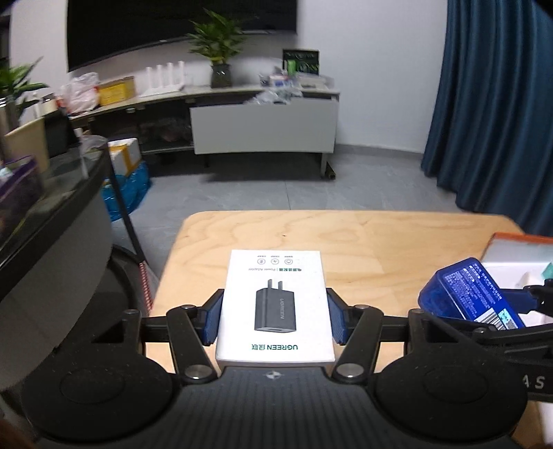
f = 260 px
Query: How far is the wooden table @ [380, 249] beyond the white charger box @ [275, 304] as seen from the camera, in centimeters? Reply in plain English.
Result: Measured from the camera, the wooden table @ [380, 249] sits behind the white charger box @ [275, 304] by 14.5 centimetres.
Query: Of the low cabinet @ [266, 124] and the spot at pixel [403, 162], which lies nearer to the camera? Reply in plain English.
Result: Looking at the low cabinet @ [266, 124] and the spot at pixel [403, 162], what sits nearer the lens is the low cabinet @ [266, 124].
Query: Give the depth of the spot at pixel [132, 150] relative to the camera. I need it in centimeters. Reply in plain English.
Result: The depth of the spot at pixel [132, 150] is 92.0 centimetres.
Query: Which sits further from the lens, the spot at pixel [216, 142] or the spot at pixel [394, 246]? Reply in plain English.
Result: Between the spot at pixel [394, 246] and the spot at pixel [216, 142], the one lying at greater depth is the spot at pixel [216, 142].
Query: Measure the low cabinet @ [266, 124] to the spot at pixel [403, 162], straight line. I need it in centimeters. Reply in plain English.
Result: The straight-line distance between the low cabinet @ [266, 124] and the spot at pixel [403, 162] is 96.8 centimetres.
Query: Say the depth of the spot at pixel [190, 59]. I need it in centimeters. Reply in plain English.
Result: The spot at pixel [190, 59] sits 102.9 centimetres from the camera.
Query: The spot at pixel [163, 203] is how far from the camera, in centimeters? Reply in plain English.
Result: The range from the camera to the spot at pixel [163, 203] is 99.4 centimetres.
